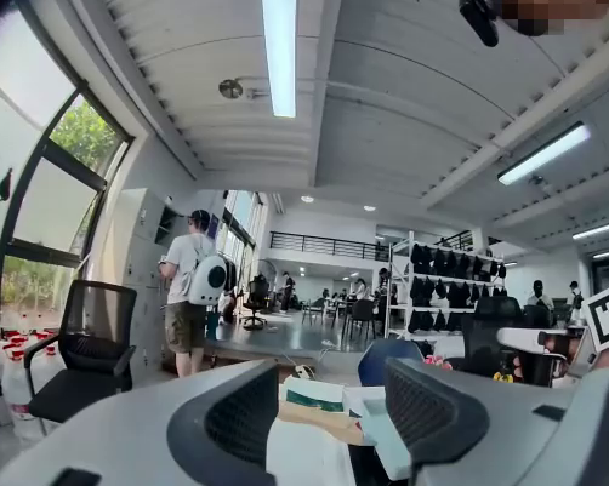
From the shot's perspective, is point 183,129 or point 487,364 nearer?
point 487,364

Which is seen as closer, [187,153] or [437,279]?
[437,279]

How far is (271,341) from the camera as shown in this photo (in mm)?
2674

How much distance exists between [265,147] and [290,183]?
2.124ft

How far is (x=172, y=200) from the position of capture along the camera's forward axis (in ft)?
7.990

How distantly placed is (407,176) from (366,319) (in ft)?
8.502

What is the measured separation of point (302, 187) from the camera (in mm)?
2800

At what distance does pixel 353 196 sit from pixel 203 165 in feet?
8.373

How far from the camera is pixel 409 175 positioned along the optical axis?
94.62 inches

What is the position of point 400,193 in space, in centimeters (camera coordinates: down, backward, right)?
(-90.2, -287.7, 163.1)

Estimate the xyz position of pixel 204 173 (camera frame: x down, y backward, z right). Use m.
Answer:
(-1.186, -2.937, -1.698)

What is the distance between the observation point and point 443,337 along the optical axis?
1.627 metres

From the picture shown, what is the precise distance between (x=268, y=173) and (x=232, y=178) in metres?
0.598

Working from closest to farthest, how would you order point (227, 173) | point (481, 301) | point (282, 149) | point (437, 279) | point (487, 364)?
point (487, 364) < point (481, 301) < point (437, 279) < point (282, 149) < point (227, 173)

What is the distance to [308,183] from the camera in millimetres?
2717

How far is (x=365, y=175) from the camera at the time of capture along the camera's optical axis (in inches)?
104.37

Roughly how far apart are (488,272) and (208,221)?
3.819 m

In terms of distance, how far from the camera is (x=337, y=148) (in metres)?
2.260

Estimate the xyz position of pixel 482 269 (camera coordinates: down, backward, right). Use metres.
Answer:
(0.331, -2.014, 2.701)

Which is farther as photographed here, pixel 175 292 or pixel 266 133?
pixel 266 133

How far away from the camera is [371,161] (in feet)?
7.698

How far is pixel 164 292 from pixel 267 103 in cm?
227.6

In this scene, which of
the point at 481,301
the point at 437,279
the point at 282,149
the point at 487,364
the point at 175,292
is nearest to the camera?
the point at 487,364
